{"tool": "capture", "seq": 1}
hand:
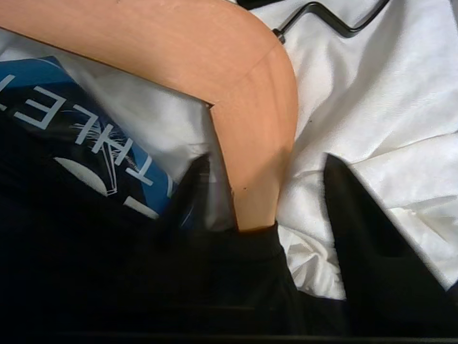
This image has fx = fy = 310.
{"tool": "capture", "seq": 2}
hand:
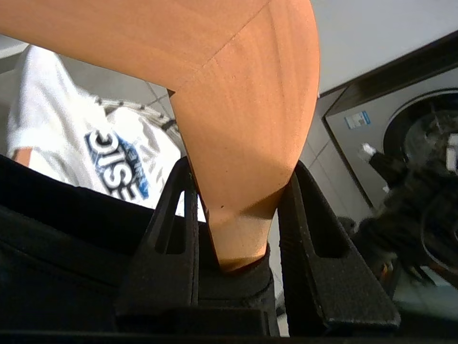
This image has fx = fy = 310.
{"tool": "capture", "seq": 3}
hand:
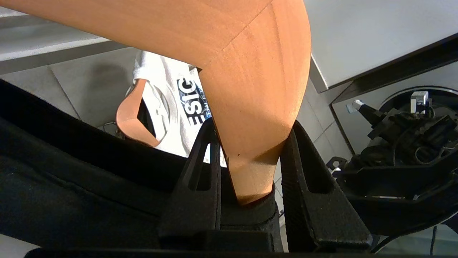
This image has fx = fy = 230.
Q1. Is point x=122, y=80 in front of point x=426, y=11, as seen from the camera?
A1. Yes

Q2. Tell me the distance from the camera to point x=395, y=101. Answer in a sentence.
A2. The depth of point x=395, y=101 is 1282 millimetres.

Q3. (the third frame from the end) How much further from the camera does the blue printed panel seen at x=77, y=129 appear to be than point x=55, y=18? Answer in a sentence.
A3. Along the depth axis, the blue printed panel seen at x=77, y=129 lies beyond point x=55, y=18 by 30 millimetres.

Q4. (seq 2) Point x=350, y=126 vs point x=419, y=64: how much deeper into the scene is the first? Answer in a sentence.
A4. The range offset of point x=350, y=126 beyond point x=419, y=64 is 263 millimetres.

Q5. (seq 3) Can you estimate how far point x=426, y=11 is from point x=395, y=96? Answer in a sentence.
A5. The actual distance between point x=395, y=96 and point x=426, y=11 is close to 417 millimetres.

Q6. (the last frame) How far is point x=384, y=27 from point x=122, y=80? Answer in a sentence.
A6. Going straight from point x=384, y=27 to point x=122, y=80 covers 1253 millimetres.

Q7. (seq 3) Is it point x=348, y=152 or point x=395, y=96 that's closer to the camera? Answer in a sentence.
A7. Between point x=348, y=152 and point x=395, y=96, the lens is nearest to point x=395, y=96.

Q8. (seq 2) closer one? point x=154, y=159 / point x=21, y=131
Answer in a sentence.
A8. Depth-wise, of point x=154, y=159 and point x=21, y=131, the nearer is point x=21, y=131.

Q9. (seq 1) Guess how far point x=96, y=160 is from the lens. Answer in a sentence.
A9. The distance from the camera to point x=96, y=160 is 162 millimetres.

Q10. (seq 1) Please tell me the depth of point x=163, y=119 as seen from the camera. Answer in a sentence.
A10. The distance between the lens and point x=163, y=119 is 171 millimetres.

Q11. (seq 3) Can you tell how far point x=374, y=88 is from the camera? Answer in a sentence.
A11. Point x=374, y=88 sits 1324 millimetres from the camera.

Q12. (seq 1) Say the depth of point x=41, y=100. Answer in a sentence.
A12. From the lens, point x=41, y=100 is about 154 millimetres away.

